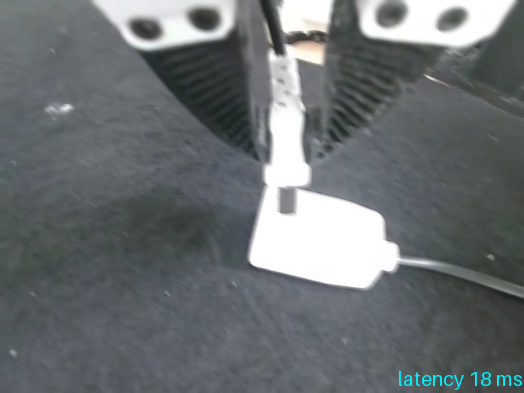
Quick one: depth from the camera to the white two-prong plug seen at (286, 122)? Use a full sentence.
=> The camera is 0.12 m from the white two-prong plug seen at (286, 122).
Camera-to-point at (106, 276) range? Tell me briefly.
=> 0.13 m from the camera.
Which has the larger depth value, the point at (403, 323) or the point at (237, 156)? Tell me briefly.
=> Probably the point at (237, 156).
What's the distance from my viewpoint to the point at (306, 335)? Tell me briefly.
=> Approximately 0.13 m.
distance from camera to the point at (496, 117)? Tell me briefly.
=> Approximately 0.23 m.
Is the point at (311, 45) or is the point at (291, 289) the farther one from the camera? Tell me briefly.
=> The more distant is the point at (311, 45).
